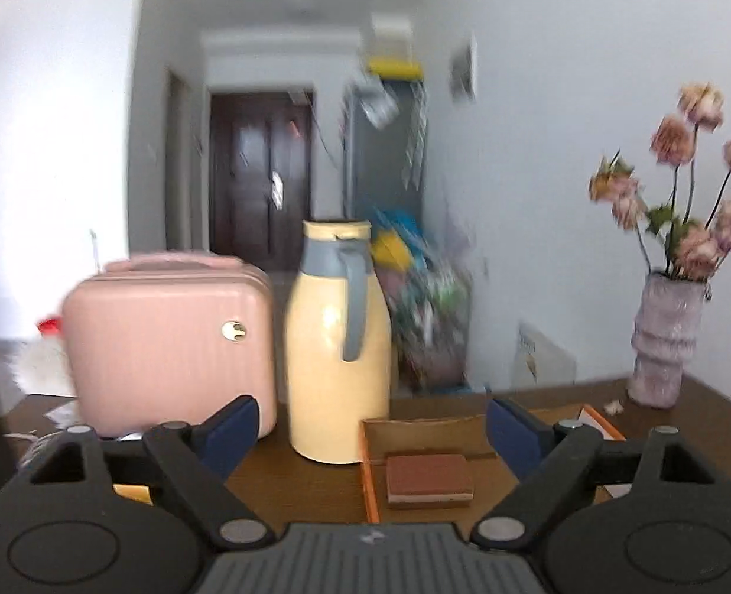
Compared with the spot at pixel 181,89, is the spot at pixel 107,165 farther from the camera?
Nope.
Is a yellow flask visible?
Yep.
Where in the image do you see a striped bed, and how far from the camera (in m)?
I don't see a striped bed.
Find the pink case. Give the pixel, then the depth in m.
166,343, 0.5 metres
I need the actual distance from the spot at pixel 328,1 to the spot at pixel 487,18, not the on-screen one. Roughly is fine.
~1.9 metres.
At which pixel can you see a sponge, and how far away, in m?
428,480, 0.5 metres
